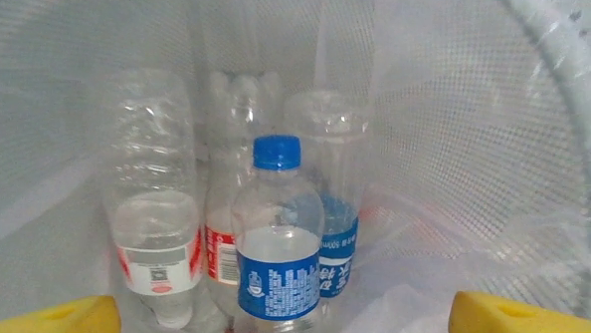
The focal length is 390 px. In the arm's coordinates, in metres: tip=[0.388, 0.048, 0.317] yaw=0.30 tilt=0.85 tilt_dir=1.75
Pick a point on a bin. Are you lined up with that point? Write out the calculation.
Bin: pixel (472, 129)
Spot straight below the gripper: (248, 325)
Error right in the image ≈ 0.110 m
Error up in the image ≈ 0.095 m
Image right, in the arm's axes = (cos(yaw), sin(yaw)) = (cos(0.30), sin(0.30)) = (0.955, 0.296)
Image up, in the arm's axes = (-sin(yaw), cos(yaw)) = (-0.296, 0.955)
Move = error right × image right + error up × image up = 0.110 × (0.955, 0.296) + 0.095 × (-0.296, 0.955) = (0.077, 0.123) m
Goal = tip + move = (0.388, 0.048) + (0.077, 0.123) = (0.465, 0.171) m
Length of the move = √(0.077² + 0.123²) = 0.145 m
Lined up (within 0.02 m)? 0.145 ≥ 0.02, so no
